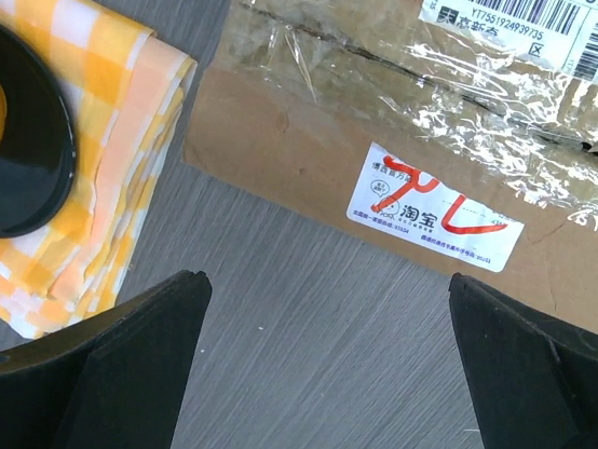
(1) Give me the longest visible dimension of the label @ x=401, y=201.
Solution: 7.5 cm
(2) How wide is the label @ x=401, y=201, so I know how far to open the claw?
Solution: 2.8 cm
(3) Let me know the depth of the label @ x=401, y=201.
Solution: 18.9 cm
(4) Give me the direct distance from the box @ x=318, y=75 to the label @ x=401, y=201.
Solution: 6.5 cm
